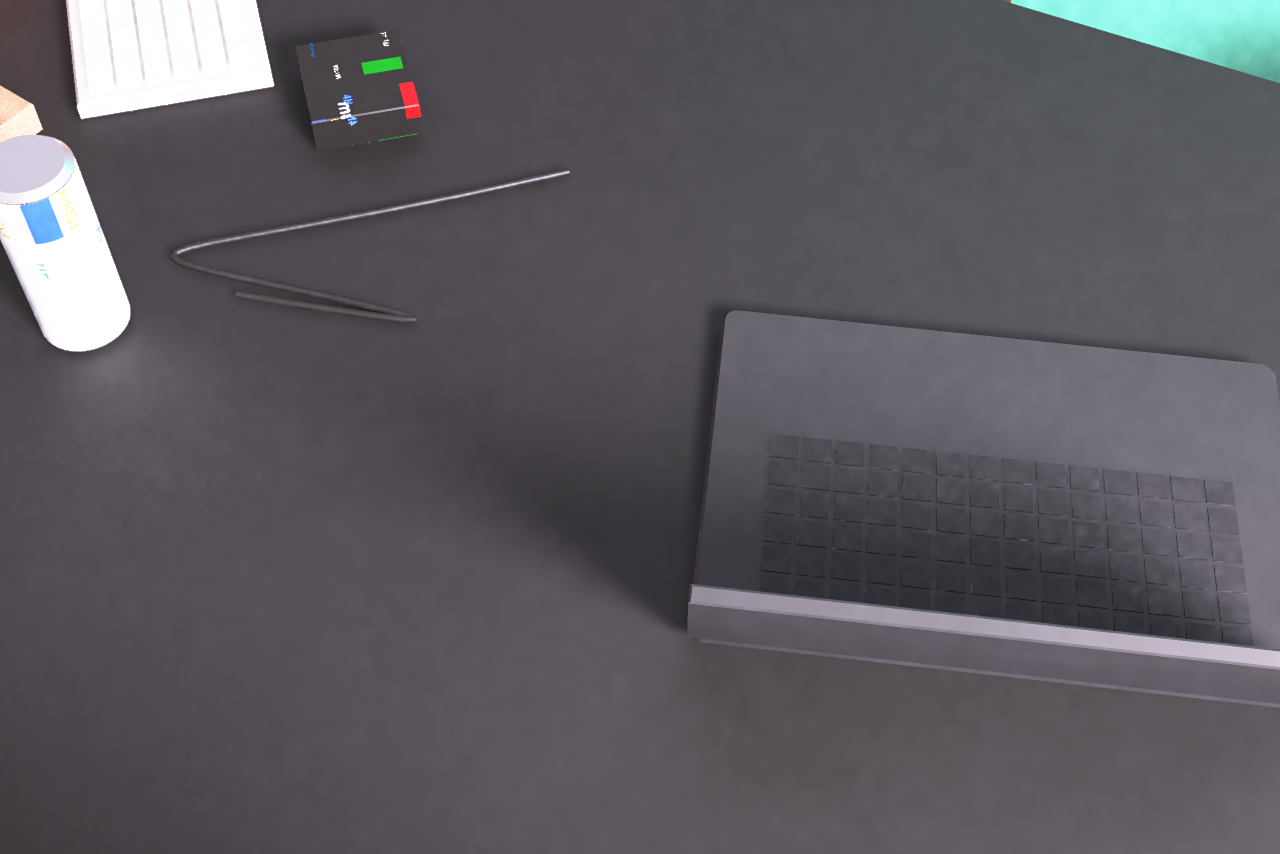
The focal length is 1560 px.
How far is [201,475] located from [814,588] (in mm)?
353

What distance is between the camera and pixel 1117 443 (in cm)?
90.3

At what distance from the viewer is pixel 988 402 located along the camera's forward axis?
91.9cm

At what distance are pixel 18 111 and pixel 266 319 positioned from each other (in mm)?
239

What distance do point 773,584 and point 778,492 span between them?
60mm

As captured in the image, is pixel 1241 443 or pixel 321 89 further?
pixel 321 89

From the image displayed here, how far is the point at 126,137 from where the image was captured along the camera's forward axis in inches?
41.32

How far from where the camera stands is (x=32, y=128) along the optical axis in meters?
1.043

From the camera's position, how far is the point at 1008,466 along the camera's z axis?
891 millimetres

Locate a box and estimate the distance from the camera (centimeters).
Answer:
(358, 90), 104.3 centimeters

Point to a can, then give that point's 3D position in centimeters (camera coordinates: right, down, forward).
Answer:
(58, 245), at (-32.3, -10.1, 86.5)

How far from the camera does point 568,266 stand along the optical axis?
99.0cm

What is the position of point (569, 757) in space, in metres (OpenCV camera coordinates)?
(-0.036, 0.168, 0.794)

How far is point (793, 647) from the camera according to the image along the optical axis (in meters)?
0.813

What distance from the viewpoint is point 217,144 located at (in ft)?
3.437

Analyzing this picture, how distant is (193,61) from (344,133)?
0.416ft

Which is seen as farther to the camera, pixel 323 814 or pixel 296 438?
pixel 296 438

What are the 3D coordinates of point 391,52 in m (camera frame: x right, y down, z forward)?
(-0.170, -0.256, 1.066)

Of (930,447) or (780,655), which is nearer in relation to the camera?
(780,655)
